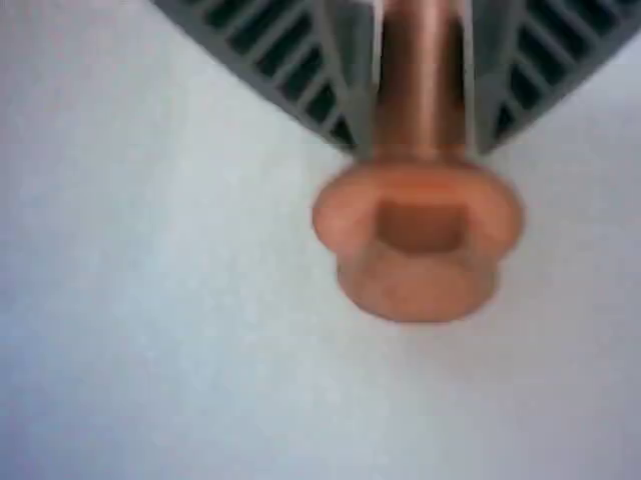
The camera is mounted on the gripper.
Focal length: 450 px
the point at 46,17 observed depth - 3.7 in
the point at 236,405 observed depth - 5.7 in
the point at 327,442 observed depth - 6.0 in
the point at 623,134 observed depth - 3.8 in
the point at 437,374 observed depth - 5.3 in
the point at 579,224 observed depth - 4.3 in
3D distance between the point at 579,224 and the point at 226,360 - 4.0 in
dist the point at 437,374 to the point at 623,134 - 3.1 in
